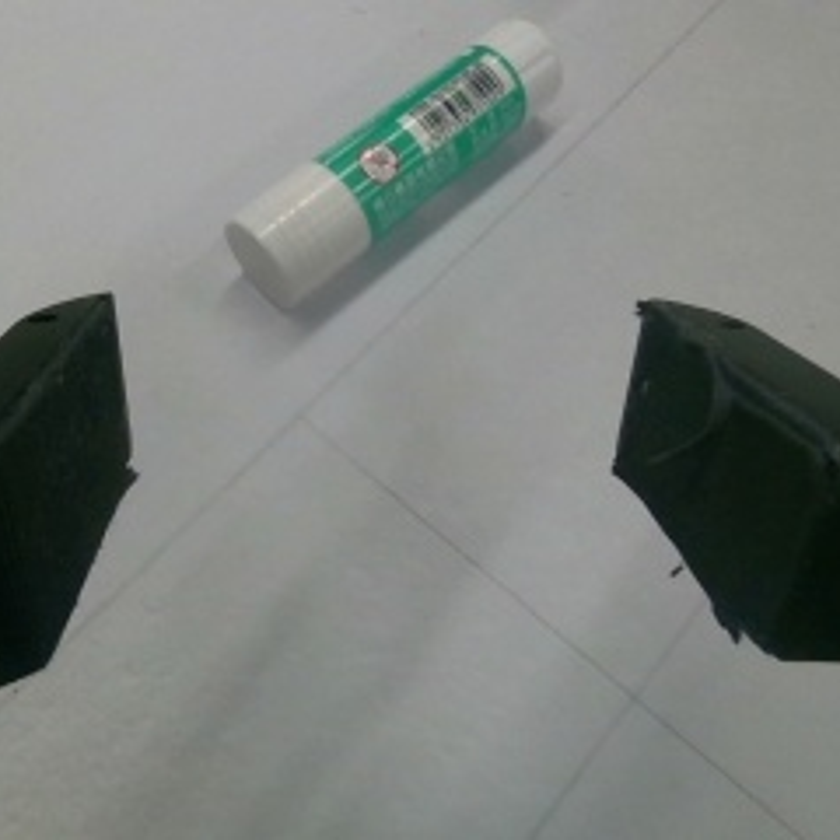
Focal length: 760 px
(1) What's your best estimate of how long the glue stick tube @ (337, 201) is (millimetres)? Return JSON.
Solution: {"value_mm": 99}
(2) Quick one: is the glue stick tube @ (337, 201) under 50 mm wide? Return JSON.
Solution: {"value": true}
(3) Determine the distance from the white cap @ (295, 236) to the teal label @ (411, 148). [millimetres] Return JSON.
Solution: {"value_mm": 37}
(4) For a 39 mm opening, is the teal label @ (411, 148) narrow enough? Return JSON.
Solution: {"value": true}
